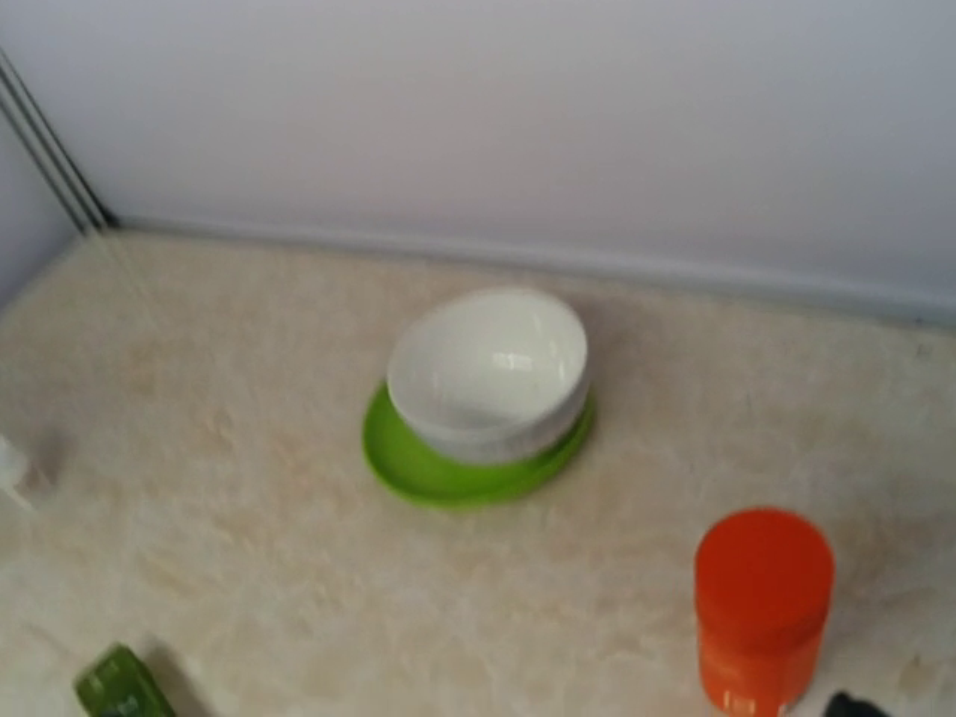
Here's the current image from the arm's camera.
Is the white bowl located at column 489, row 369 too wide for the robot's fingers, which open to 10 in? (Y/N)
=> N
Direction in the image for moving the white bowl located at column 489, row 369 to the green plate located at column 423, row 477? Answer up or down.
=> Down
